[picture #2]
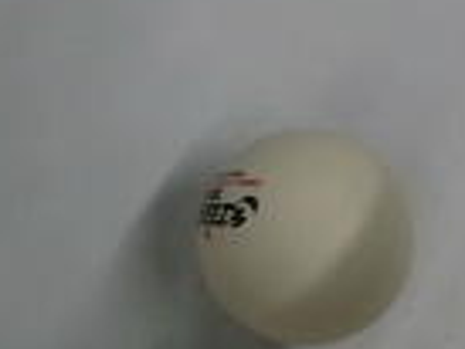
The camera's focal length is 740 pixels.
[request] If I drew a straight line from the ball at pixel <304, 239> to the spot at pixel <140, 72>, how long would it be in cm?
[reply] 6.2 cm or so.
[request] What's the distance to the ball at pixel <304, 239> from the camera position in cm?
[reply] 12.4 cm, roughly.
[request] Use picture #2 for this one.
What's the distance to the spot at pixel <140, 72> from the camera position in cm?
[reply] I'd estimate 16.4 cm.
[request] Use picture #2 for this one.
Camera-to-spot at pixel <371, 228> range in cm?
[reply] 12.8 cm.
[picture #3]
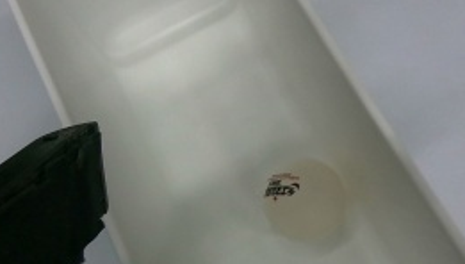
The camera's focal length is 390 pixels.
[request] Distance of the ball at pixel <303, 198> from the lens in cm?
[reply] That's 20.7 cm.
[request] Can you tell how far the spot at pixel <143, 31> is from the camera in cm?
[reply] Around 24.1 cm.
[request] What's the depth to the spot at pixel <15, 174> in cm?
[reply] The spot at pixel <15, 174> sits about 6.8 cm away.
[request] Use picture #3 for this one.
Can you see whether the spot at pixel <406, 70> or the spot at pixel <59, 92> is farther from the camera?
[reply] The spot at pixel <406, 70> is further away.
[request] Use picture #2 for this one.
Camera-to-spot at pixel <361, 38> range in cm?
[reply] I'd estimate 17.6 cm.
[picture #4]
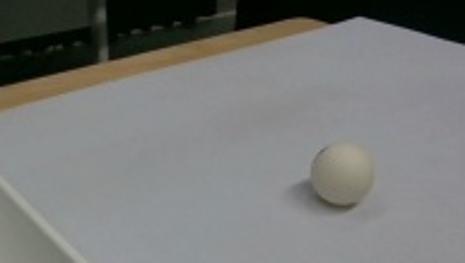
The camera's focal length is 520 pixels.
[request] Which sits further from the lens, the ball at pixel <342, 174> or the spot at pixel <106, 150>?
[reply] I'd go with the spot at pixel <106, 150>.
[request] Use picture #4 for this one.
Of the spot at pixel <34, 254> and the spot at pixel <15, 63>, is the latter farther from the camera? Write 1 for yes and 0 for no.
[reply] 1
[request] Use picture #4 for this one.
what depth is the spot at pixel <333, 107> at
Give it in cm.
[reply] 49.2 cm from the camera.
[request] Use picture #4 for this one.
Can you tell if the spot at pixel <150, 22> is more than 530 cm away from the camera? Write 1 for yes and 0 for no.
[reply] 0
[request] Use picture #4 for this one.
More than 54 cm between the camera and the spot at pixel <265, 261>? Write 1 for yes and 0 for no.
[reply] 0
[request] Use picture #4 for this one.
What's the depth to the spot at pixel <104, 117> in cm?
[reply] That's 44.0 cm.
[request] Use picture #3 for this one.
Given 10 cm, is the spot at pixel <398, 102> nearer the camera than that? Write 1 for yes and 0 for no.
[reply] 0
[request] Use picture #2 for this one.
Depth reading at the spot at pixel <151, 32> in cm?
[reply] 16.7 cm or so.
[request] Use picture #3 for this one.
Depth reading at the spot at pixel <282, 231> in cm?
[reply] Around 20.6 cm.
